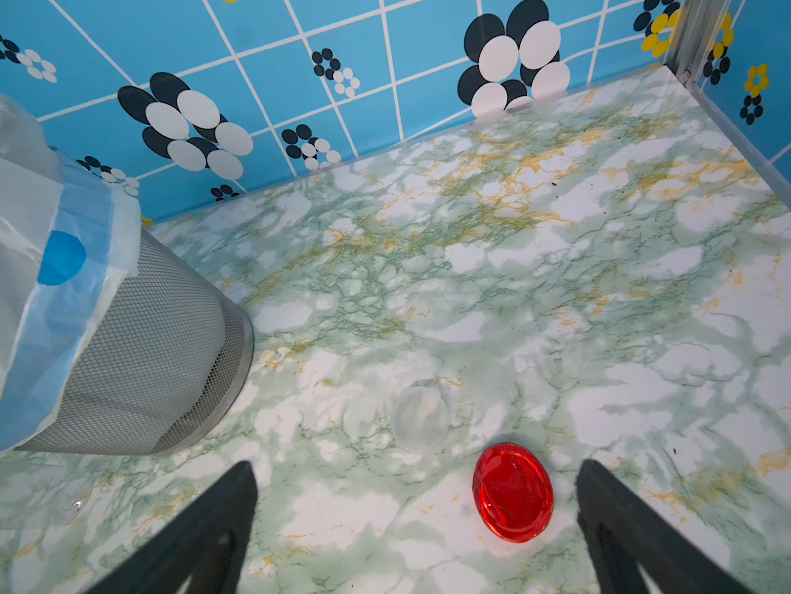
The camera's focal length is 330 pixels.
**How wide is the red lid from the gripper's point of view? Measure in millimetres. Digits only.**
60

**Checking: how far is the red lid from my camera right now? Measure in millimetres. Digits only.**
262

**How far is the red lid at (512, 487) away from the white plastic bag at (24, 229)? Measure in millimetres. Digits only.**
357

